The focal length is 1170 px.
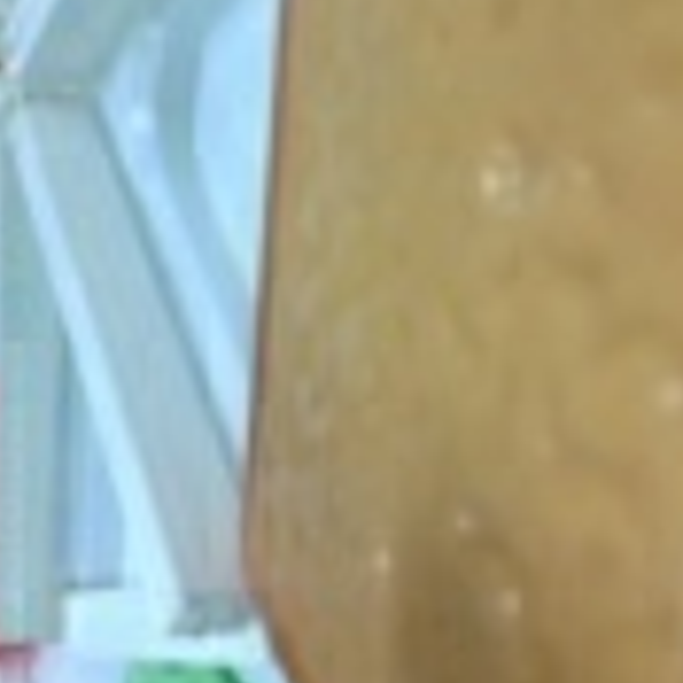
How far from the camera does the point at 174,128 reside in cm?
15.0

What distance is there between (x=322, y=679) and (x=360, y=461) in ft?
0.06

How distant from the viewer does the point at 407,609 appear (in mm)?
70

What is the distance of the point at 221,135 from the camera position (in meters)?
0.14

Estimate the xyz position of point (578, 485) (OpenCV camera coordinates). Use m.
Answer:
(0.010, 0.006, 0.051)

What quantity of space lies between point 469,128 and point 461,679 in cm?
2.9

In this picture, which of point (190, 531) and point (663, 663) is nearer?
point (663, 663)

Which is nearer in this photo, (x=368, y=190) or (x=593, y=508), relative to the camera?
(x=593, y=508)

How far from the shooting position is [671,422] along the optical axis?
45 millimetres

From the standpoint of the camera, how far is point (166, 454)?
12.2 centimetres

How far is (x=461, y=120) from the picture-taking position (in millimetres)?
63

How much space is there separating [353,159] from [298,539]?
0.101 ft

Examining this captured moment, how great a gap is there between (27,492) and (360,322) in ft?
0.39

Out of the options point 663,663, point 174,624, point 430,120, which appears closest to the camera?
point 663,663

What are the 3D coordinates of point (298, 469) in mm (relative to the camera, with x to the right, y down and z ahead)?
(-3, 10, 92)

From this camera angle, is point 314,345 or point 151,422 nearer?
point 314,345

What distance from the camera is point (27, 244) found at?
17.1cm

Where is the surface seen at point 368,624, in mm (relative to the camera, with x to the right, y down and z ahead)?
(2, 18, 76)

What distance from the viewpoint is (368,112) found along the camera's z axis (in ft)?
0.25

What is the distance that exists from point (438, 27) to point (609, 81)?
0.02 metres

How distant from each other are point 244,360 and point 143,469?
0.70 inches

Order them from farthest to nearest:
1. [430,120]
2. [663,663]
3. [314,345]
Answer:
[314,345], [430,120], [663,663]

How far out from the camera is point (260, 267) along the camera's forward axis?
4.16 inches
